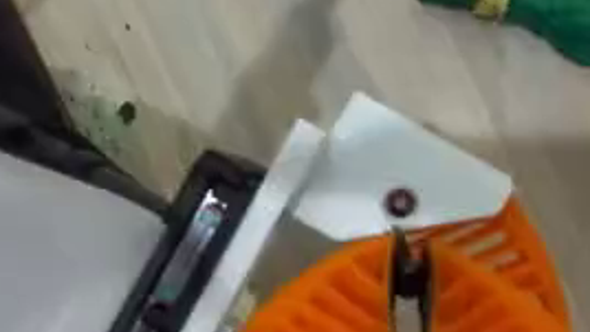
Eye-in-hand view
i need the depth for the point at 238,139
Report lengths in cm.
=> 42.6 cm
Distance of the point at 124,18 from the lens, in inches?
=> 17.3 in
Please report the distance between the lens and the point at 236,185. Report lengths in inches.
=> 8.7 in
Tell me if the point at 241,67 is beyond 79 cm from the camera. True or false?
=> false
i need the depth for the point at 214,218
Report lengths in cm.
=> 22.1 cm
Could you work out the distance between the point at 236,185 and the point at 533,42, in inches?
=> 8.8 in
